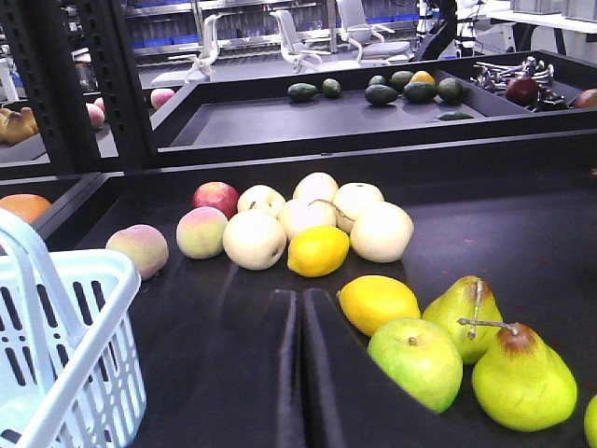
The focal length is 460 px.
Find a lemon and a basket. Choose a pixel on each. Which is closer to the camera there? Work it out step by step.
Lemon: at (318, 249), depth: about 58.7 cm
Basket: at (73, 391), depth: about 27.6 cm
Comparison: 27.6 < 58.7
Answer: basket
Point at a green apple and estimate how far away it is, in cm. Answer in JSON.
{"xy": [591, 410], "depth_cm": 35.0}
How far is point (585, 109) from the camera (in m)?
0.907
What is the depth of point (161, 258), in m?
0.650
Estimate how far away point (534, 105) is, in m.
1.168
